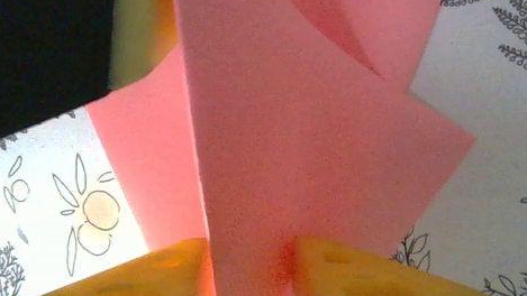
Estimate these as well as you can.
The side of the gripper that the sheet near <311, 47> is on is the right.
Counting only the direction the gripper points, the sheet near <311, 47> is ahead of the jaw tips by 1.4 cm.
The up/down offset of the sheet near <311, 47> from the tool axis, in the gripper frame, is 4.2 cm up.
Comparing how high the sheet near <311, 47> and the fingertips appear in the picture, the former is higher.
